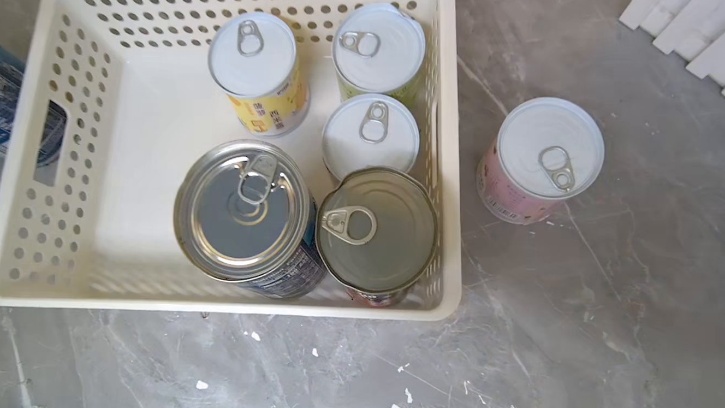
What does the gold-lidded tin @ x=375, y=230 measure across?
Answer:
~7.4 cm
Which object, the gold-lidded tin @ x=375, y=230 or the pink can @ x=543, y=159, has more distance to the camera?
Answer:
the pink can
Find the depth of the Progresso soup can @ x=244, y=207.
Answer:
~23.1 cm
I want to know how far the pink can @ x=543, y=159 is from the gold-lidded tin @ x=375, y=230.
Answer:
~14.6 cm
